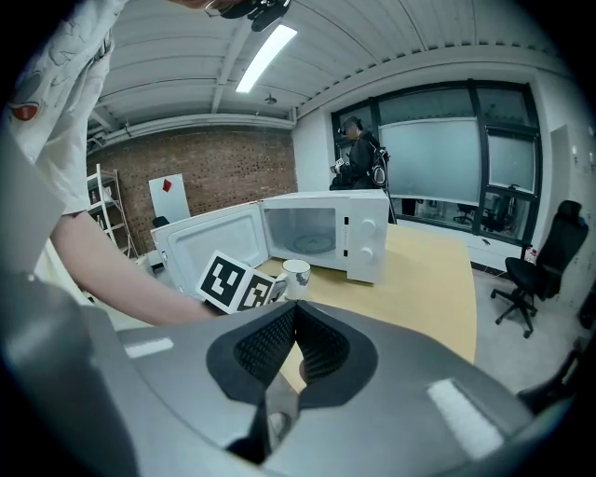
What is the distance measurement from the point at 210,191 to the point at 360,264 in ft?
9.913

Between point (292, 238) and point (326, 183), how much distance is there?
2.647 meters

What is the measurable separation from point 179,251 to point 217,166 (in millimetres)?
2897

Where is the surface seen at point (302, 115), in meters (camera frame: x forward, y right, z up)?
(2.651, 0.073, 2.733)

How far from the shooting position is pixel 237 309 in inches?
5.94

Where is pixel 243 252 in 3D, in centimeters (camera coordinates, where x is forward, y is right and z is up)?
(49.6, -20.4, -6.7)

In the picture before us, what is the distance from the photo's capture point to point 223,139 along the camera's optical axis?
2.372 metres

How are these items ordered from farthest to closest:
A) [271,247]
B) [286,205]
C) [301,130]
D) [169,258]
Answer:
[301,130] > [271,247] > [286,205] > [169,258]

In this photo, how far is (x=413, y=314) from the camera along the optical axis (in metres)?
0.260

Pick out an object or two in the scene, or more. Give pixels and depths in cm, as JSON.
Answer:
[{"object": "cup", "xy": [296, 275], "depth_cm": 33.5}]

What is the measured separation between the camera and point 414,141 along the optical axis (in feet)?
5.098

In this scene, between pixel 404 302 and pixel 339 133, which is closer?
pixel 404 302

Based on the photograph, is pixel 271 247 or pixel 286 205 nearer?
pixel 286 205

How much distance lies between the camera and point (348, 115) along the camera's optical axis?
2.263m

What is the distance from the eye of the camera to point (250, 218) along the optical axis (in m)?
0.502

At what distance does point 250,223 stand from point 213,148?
290.2 centimetres

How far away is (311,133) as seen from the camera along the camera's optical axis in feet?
9.073

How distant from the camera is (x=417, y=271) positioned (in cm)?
39.3
